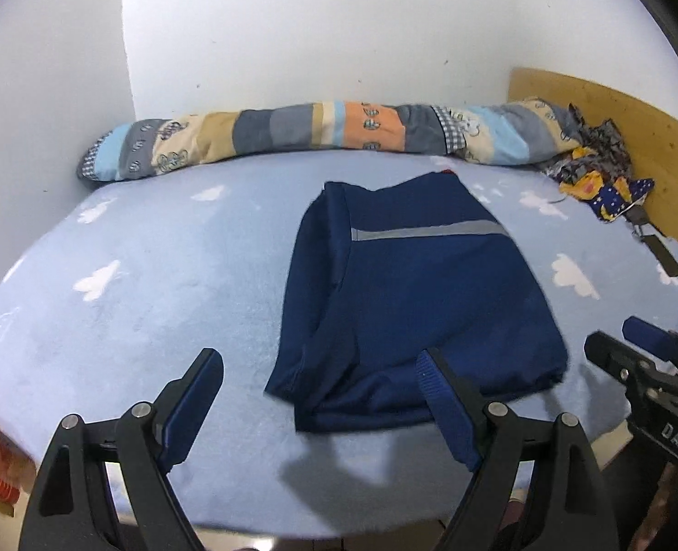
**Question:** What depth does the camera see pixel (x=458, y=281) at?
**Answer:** approximately 24.5 centimeters

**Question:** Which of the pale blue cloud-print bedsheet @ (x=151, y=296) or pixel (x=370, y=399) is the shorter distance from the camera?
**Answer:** pixel (x=370, y=399)

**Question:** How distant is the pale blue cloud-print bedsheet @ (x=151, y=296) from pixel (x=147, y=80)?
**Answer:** approximately 124.1 centimeters

